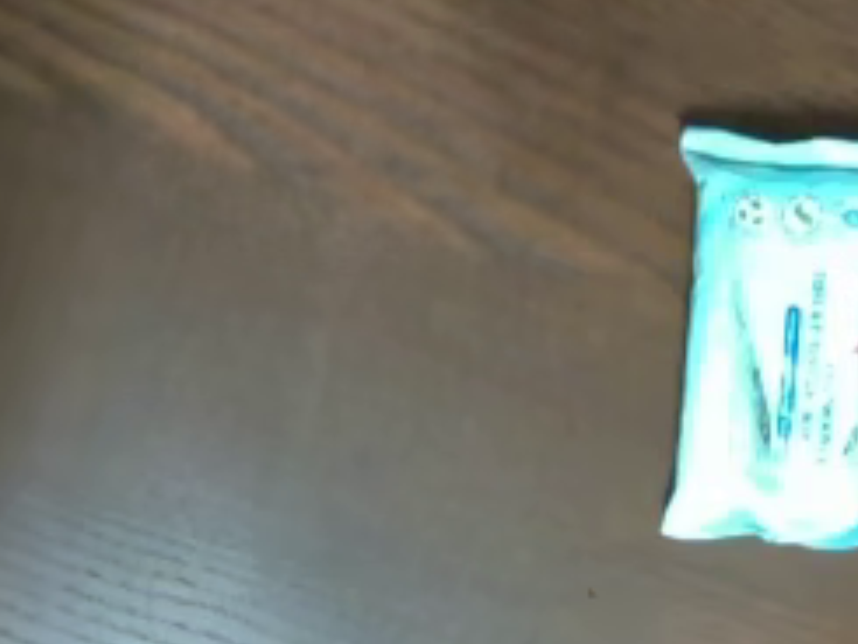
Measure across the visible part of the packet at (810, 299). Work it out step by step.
Real span ≈ 12.8 cm
Opposite edges: (792, 542), (823, 141)
Span in the image = √((823 - 792)² + (542 - 141)²) = 402 px
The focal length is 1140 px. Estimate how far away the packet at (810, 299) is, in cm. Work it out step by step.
Distance from the camera = focal length · real span / span in the image = 1140 · 12.8 / 402 = 36.3 cm
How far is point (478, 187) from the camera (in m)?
0.36
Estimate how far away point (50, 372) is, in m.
0.34
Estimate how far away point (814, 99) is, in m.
0.38
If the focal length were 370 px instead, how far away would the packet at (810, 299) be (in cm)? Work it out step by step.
Distance from the camera = focal length · real span / span in the image = 370 · 12.8 / 402 = 11.8 cm
